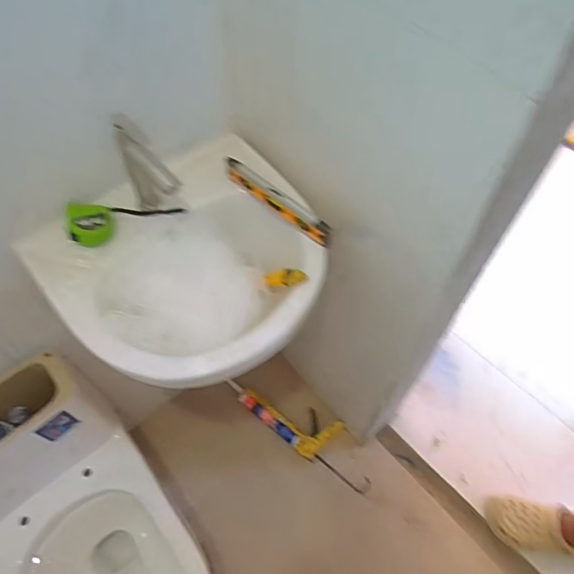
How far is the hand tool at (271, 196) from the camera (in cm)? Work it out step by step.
Edge pixels: (225, 163), (329, 239)
Actual size across the line of sight ≈ 20.0 cm
Size in the image = sqrt((329 - 225)^2 + (239 - 163)^2) = 129 px
Focal length ≈ 470 px
Distance = focal length * actual size / size in the image = 470 * 20.0 / 129 = 72.9 cm
